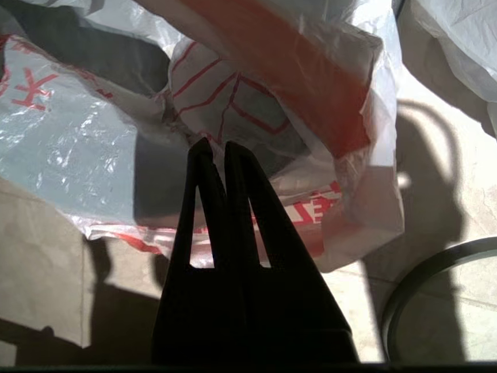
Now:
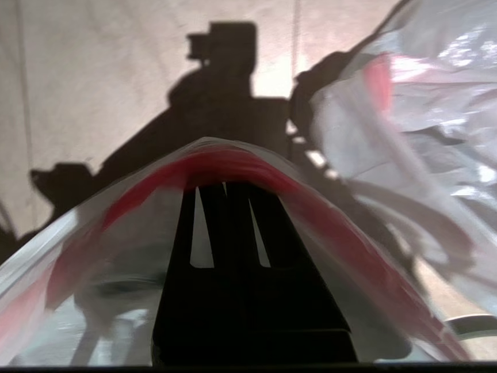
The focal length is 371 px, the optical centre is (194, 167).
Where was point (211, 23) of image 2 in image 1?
out of view
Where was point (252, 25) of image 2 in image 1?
out of view
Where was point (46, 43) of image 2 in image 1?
out of view
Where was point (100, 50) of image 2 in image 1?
out of view
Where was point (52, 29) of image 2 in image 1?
out of view
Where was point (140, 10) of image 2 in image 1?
out of view
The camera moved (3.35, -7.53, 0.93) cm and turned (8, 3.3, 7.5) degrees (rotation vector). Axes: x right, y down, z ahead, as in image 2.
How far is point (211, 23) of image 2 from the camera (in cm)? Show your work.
Match in image 1: out of view, so can't triangulate
Estimated depth ≈ 35.6 cm
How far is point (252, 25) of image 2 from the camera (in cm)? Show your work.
Match in image 1: out of view, so can't triangulate
Estimated depth ≈ 35.0 cm
